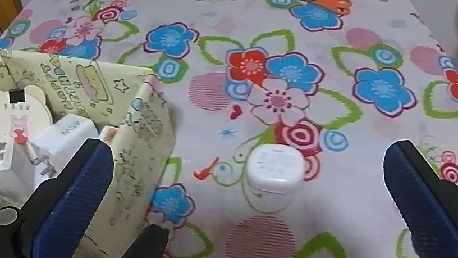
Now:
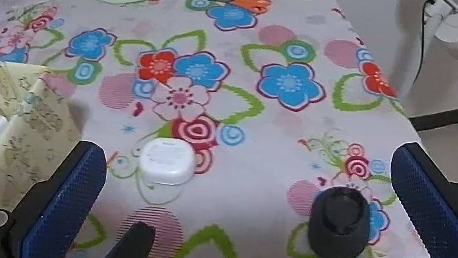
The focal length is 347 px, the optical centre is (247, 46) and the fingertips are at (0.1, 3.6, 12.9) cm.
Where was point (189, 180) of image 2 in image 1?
[299, 188]
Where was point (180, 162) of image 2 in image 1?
[291, 170]
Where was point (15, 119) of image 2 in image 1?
[125, 129]
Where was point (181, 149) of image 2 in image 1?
[291, 156]
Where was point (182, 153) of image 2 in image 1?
[292, 160]
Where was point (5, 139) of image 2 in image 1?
[117, 153]
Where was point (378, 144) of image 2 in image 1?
out of view
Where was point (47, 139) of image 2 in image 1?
[151, 147]
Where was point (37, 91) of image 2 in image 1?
[144, 97]
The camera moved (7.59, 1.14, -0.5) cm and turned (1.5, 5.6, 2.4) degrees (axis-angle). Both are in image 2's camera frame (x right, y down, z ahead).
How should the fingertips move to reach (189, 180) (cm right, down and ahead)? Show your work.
Match in image 1: (299, 188)
Lens distortion: too large to triangulate
Depth by eye ≈ 29.8 cm
Right of the camera ≈ -5.3 cm
Down from the camera ≈ 12.3 cm
From the fingertips = (right, down, depth) − fingertips = (-5.3, 12.3, 29.8) − (0.1, 3.6, 12.9) = (-5.4, 8.7, 16.9) cm
Would closing now pinch that exact spot? no
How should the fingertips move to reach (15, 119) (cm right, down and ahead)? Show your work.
Match in image 1: (125, 129)
Lens distortion: too large to triangulate
Depth by eye ≈ 22.2 cm
Right of the camera ≈ -18.1 cm
Down from the camera ≈ 5.7 cm
From the fingertips = (right, down, depth) − fingertips = (-18.1, 5.7, 22.2) − (0.1, 3.6, 12.9) = (-18.2, 2.1, 9.3) cm
Would closing now pinch that exact spot? no
